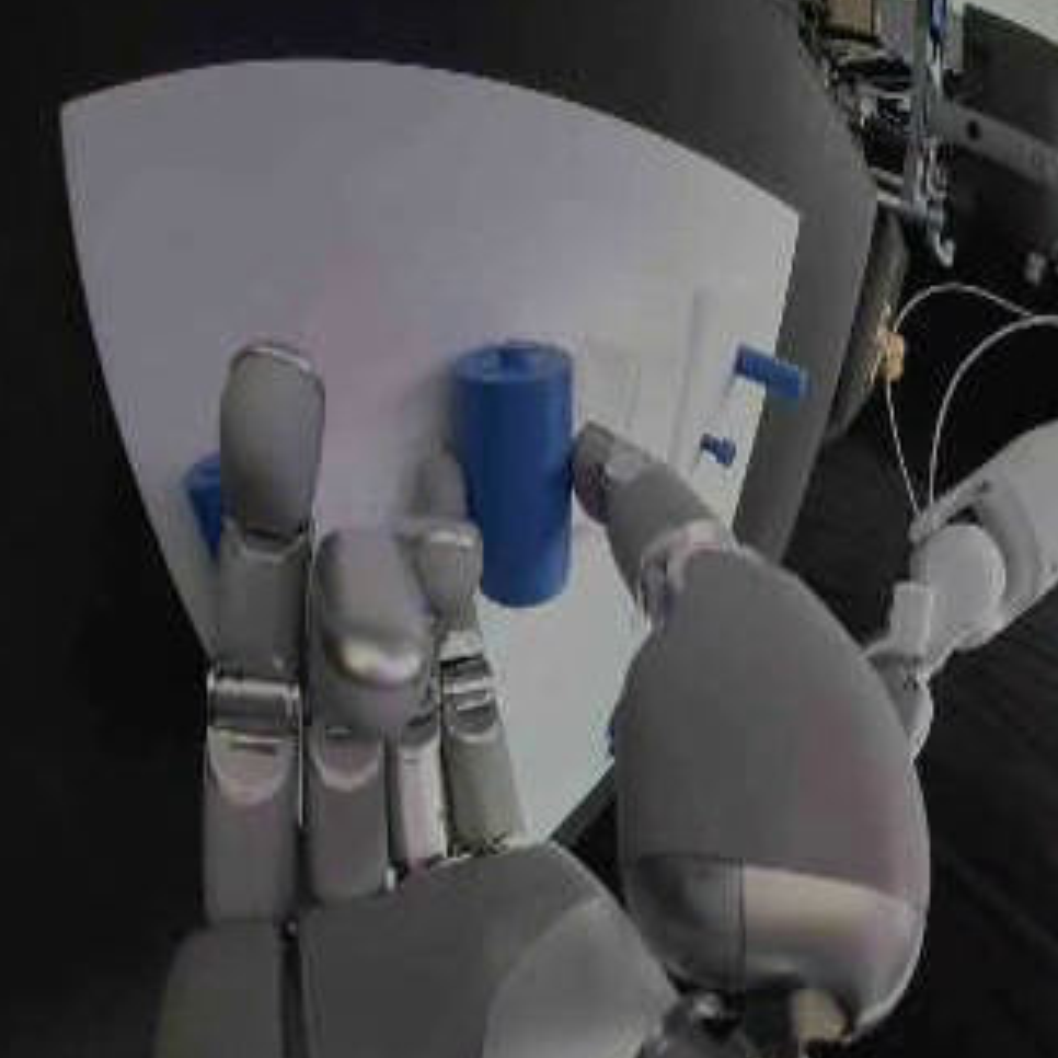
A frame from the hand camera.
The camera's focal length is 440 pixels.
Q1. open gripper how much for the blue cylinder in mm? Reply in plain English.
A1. A grasp on the blue cylinder requires a jaw opening of about 30 mm.

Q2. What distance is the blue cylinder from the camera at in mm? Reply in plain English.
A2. The blue cylinder appears at a camera distance of 112 mm.

